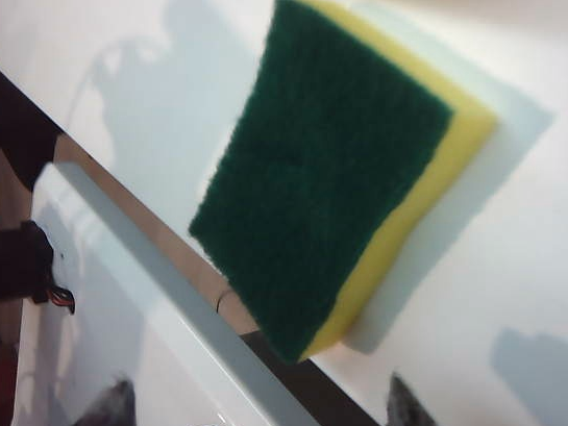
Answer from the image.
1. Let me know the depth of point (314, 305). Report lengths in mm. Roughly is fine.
151
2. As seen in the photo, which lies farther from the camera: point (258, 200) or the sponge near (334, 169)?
point (258, 200)
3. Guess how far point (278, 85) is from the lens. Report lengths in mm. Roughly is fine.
149
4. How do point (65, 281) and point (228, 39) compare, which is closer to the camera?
point (228, 39)
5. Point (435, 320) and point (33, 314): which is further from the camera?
point (33, 314)
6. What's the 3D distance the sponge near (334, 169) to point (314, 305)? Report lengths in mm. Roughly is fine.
44
